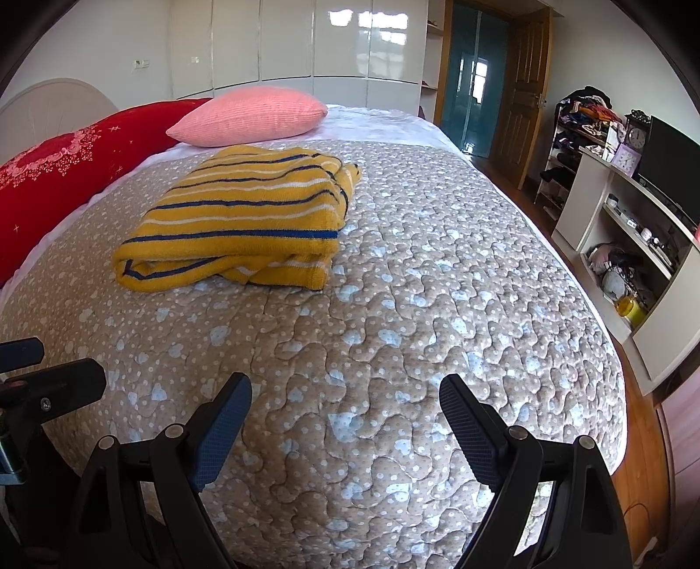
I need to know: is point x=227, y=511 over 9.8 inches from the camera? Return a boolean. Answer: False
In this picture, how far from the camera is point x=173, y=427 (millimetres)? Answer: 67 millimetres.
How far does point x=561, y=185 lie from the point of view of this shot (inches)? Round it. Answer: 55 inches.
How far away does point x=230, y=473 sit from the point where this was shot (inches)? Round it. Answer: 5 inches.
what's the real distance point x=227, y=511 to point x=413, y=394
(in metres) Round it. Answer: 0.13 metres.
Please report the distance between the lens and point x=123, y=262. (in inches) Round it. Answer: 7 inches.
